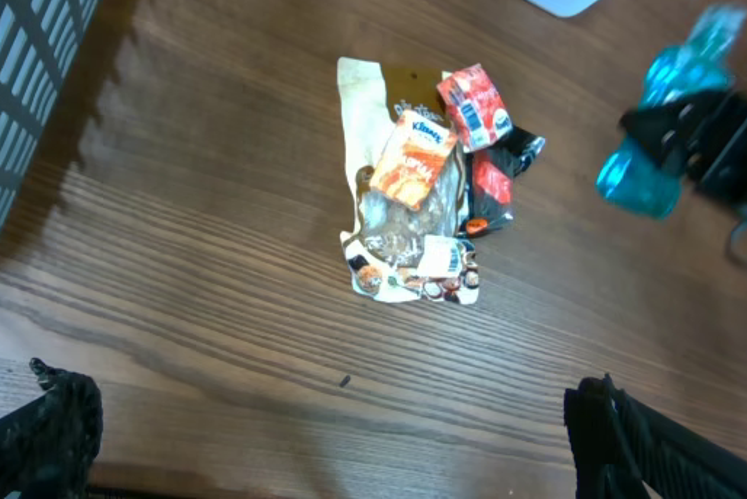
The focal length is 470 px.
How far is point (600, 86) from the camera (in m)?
0.544
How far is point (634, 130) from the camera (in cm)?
37.3
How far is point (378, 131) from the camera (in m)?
0.426
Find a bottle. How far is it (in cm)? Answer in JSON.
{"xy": [689, 70], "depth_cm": 34.8}
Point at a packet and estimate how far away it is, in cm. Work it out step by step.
Pixel: (475, 111)
Opposite edges: (458, 72), (492, 143)
Size in pixels = √((492 - 458)² + (143 - 72)²) = 79 px
Physical size ≈ 7.2 cm
Distance from the camera = focal length × physical size / size in pixels = 470 × 7.2 / 79 = 42.8 cm
